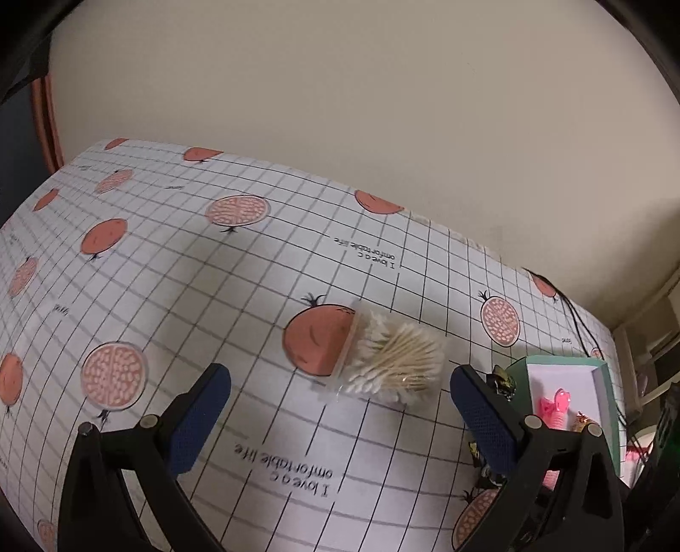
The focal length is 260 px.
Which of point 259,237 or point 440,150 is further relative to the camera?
point 440,150

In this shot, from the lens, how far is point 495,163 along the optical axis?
0.279m

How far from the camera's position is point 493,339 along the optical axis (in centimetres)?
23.7

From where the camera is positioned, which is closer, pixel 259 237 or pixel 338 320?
pixel 338 320

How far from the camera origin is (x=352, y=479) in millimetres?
143

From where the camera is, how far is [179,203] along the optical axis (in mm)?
262

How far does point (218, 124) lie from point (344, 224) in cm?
29.9

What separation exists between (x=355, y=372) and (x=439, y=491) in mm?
118

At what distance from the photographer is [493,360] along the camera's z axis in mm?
221

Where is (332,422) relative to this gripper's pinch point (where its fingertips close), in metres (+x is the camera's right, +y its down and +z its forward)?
(-0.004, 0.056, 0.035)

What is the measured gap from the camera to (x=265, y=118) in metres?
0.325

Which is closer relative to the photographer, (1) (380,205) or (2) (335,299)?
(2) (335,299)

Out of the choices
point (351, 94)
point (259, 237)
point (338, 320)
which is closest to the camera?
point (338, 320)

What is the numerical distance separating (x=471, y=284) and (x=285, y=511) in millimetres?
287

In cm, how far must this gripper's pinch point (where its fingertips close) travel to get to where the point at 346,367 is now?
5.0

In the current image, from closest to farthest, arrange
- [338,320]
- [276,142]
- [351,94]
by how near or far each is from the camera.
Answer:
[338,320]
[351,94]
[276,142]

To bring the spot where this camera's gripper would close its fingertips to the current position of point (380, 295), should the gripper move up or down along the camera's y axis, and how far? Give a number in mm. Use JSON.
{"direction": "up", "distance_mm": 31}

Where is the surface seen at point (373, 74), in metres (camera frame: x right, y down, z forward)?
(0.045, -0.281, 0.248)

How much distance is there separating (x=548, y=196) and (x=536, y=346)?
0.221 metres

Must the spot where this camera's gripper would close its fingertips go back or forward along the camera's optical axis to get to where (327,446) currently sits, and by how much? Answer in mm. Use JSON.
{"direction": "forward", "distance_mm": 24}

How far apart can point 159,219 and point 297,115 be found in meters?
0.239

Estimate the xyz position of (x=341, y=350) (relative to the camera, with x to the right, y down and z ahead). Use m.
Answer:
(0.003, 0.046, 0.200)

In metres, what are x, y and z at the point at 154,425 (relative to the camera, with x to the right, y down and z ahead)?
(-0.057, 0.041, 0.057)

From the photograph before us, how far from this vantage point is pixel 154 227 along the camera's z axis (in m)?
0.233

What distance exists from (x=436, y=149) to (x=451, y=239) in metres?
0.126

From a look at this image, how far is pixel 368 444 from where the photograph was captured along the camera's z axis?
0.524 feet

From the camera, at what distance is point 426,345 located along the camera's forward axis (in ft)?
0.602
